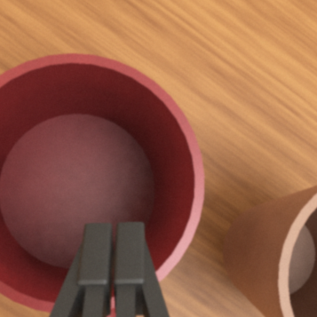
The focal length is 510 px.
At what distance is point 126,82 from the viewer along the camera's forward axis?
168mm

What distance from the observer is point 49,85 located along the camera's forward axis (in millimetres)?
180

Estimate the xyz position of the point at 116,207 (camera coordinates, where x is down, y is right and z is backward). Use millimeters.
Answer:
(23, -20, -242)

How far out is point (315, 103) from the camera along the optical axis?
0.872ft

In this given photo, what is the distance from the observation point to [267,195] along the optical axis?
25.8 centimetres

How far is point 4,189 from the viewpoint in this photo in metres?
0.23

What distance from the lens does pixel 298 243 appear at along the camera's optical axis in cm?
25.3

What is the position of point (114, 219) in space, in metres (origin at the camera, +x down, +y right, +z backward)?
(0.029, -0.021, -0.241)

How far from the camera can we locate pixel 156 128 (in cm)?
19.3

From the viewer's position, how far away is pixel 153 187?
245mm

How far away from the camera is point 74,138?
242 mm
